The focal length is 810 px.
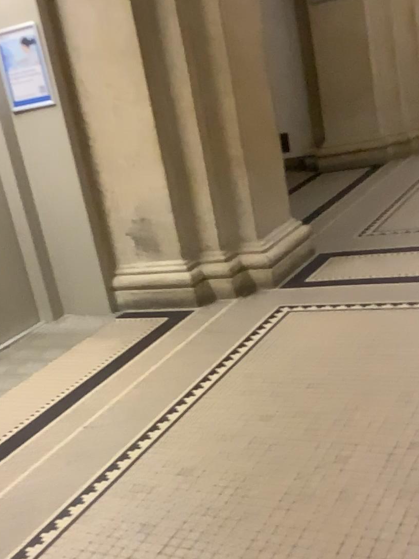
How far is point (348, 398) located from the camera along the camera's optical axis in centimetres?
321

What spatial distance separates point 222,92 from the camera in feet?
15.5

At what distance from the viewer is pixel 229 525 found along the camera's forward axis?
8.23 ft

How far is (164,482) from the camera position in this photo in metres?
2.84

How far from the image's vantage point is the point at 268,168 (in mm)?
5051

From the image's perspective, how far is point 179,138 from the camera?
15.6ft

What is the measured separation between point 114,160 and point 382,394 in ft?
7.65

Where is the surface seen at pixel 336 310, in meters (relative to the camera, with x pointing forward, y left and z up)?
(4.24, -0.66, -0.16)

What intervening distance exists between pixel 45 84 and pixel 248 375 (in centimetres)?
220

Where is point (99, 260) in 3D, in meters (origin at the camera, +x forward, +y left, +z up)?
(4.94, 0.68, 0.12)

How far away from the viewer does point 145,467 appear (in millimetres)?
2972

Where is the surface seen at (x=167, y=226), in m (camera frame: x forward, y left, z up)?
(4.83, 0.25, 0.32)

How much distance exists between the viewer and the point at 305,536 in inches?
93.7

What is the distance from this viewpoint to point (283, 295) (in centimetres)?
463
